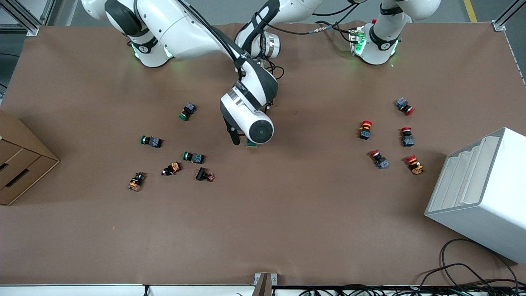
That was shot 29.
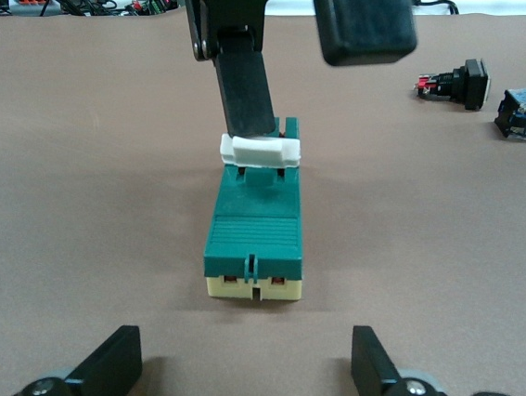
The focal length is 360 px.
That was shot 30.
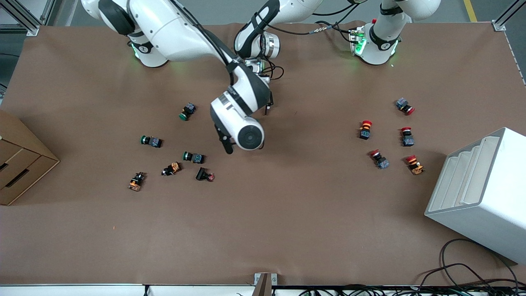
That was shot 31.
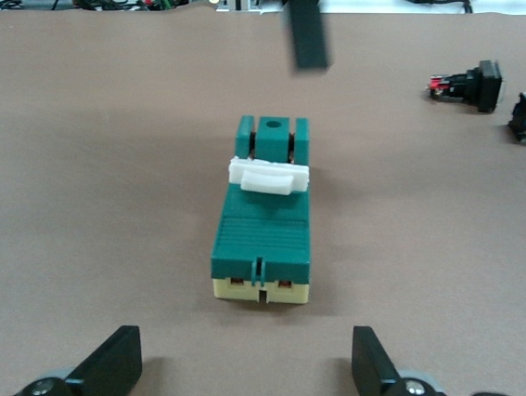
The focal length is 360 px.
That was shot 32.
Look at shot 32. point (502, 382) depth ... 13.6 centimeters
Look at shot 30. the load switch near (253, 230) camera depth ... 16.5 centimeters
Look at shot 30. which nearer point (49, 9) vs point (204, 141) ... point (204, 141)
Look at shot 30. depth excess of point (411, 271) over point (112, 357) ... 5.6 centimeters
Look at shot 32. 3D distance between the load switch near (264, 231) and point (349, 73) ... 30.9 centimeters
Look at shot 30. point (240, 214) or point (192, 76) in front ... point (240, 214)
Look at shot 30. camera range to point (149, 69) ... 43.6 centimeters
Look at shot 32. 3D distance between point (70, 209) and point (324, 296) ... 16.1 centimeters
